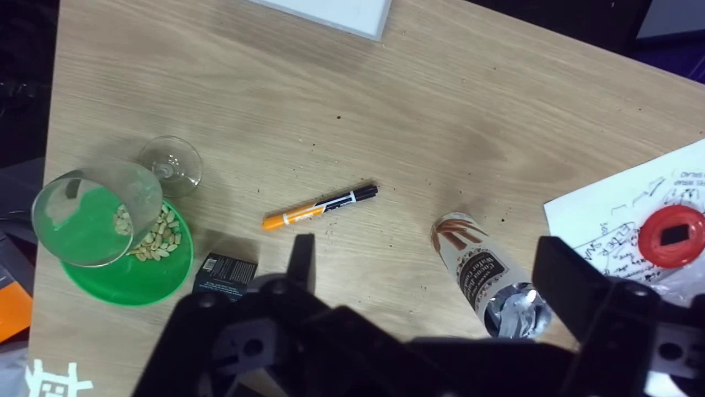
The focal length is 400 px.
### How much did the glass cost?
The photo can't tell me what the glass cost.

### How big is the depth gap between the spot at (67, 376) and the spot at (194, 121)? [m] Tell me briefly.
Just about 0.098 m.

### What's the distance from my viewpoint to the marker near (320, 207)? [m] Tell me briefly.
0.525 m from the camera.

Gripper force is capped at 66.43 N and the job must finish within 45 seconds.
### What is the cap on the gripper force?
66.43 N

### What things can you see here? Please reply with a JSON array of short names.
["wine glass", "green plate with pale seeds or nuts", "orange and black marker", "small black box", "pack of water crackers", "paper with handwriting", "red round object", "wooden table", "black gripper"]

### The spot at (678, 139) is how far from the camera? [m] Tell me briefly.
0.537 m.

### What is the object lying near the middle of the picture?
An orange and black marker

